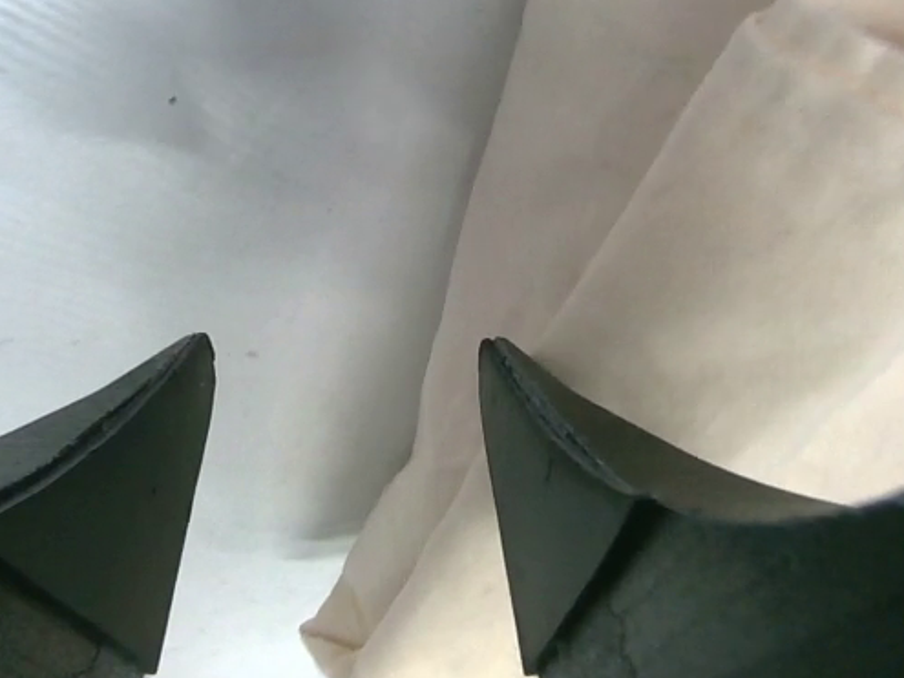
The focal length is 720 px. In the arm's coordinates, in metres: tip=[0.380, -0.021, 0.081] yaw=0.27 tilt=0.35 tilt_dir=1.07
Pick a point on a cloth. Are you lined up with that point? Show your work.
Cloth: pixel (714, 236)
Going straight down, the gripper lands at: (301, 199)
Offset right in the image ~ 0.057 m
Offset up in the image ~ 0.036 m (measured in the arm's xy plane; from this camera angle, the point appears below the landing spot)
Image right, in the arm's axes = (cos(yaw), sin(yaw)) = (cos(0.27), sin(0.27)) = (0.964, 0.267)
Image up, in the arm's axes = (-sin(yaw), cos(yaw)) = (-0.267, 0.964)
Move = offset right * image right + offset up * image up = 0.057 * (0.964, 0.267) + 0.036 * (-0.267, 0.964) = (0.045, 0.050) m
Target = tip + move = (0.380, -0.021) + (0.045, 0.050) = (0.425, 0.029) m
Length of the move = sqrt(0.045**2 + 0.050**2) = 0.067 m
Lined up (within 0.02 m)? 0.067 >= 0.02, so no
